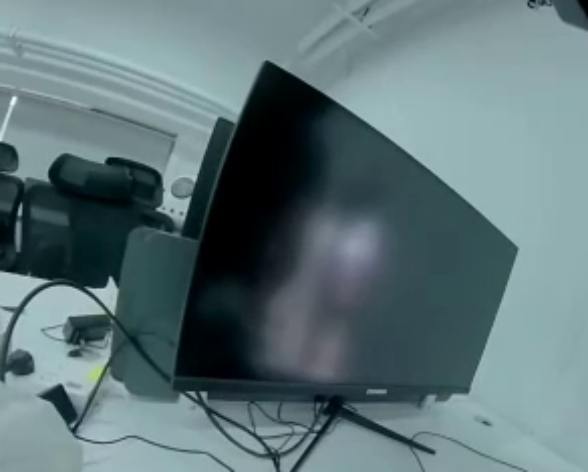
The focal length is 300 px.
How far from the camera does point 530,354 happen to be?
71.3cm

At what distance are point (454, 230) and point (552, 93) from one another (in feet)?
3.75

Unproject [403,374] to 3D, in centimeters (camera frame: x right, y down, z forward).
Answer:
(18.1, 22.6, 44.5)

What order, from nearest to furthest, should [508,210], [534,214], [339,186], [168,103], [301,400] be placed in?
[339,186], [301,400], [534,214], [508,210], [168,103]

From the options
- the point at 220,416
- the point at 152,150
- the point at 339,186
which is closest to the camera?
the point at 339,186

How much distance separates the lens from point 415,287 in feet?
1.43

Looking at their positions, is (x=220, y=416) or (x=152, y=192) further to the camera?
(x=152, y=192)

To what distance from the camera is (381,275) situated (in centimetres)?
40.6

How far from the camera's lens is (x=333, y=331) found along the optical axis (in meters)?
0.38

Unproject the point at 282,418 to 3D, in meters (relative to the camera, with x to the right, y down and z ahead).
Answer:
(-0.030, 0.300, 0.451)

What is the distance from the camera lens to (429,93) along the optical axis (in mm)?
1721

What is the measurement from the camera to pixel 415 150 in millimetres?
1625

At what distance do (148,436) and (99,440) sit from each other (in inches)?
2.45

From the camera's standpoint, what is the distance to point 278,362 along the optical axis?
0.35 meters

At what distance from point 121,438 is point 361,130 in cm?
47.8

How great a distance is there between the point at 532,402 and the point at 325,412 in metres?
0.70

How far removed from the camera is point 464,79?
59.66 inches

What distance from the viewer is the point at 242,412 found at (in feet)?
1.46

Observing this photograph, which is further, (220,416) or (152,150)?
(152,150)

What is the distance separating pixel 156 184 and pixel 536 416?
1.79 meters

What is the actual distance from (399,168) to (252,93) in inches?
8.07

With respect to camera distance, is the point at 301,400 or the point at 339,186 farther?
the point at 301,400

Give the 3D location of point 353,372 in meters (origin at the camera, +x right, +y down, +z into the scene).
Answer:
(0.081, 0.193, 0.398)
